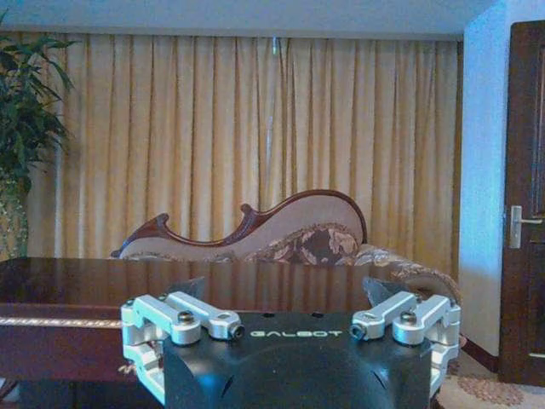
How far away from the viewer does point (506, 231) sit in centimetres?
187.1

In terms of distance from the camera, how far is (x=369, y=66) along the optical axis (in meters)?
2.786

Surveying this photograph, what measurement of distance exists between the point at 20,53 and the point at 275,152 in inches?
75.26

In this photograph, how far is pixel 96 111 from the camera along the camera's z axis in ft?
9.076

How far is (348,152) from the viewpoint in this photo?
9.198 feet

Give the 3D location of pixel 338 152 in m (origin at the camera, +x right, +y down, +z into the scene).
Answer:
(0.587, -0.455, 2.804)

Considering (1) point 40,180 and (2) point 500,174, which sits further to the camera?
(1) point 40,180

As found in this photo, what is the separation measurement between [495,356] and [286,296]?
6.184ft

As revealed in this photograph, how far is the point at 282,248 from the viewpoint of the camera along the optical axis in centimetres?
199.6

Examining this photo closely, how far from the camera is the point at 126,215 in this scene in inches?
110.08

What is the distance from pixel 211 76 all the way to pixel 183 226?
1.269 metres

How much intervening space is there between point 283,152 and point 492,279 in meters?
1.703

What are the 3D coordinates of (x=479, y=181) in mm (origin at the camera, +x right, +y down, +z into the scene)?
(1376, -170, 2156)

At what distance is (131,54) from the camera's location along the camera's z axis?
2.761 metres

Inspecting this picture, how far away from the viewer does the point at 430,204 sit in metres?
2.810

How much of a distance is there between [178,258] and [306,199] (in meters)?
0.920

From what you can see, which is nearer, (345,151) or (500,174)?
(500,174)

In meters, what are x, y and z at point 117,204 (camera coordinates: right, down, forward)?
(-1.267, -0.018, 2.791)

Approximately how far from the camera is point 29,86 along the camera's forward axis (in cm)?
221.1

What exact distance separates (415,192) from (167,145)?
211.9 cm
